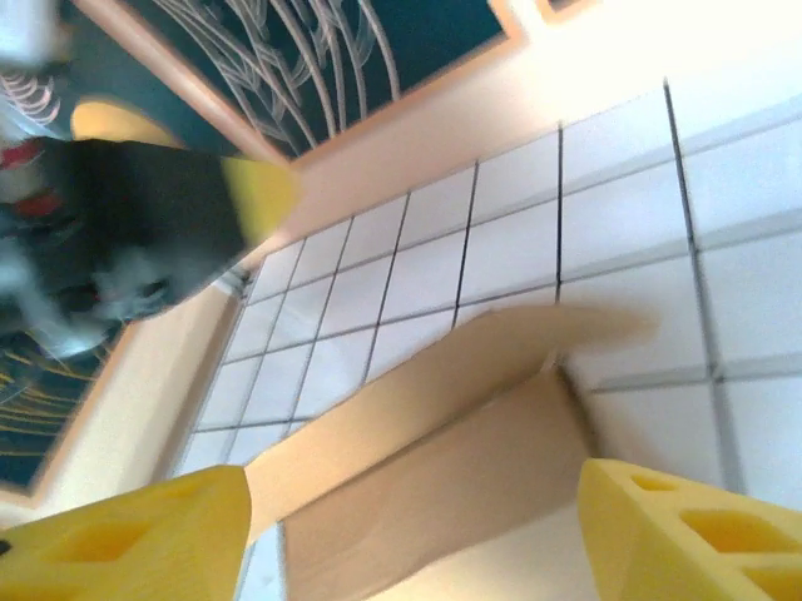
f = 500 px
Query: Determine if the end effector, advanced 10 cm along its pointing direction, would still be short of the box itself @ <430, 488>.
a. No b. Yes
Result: a. No
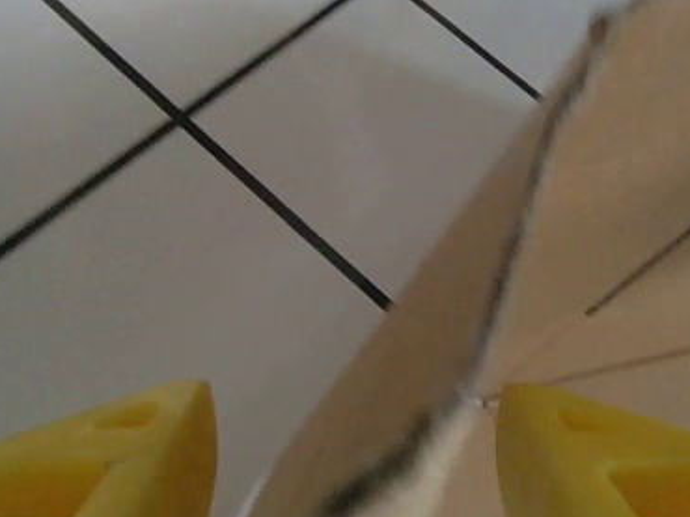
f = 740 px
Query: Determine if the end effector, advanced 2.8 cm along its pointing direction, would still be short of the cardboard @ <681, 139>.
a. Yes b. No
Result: b. No
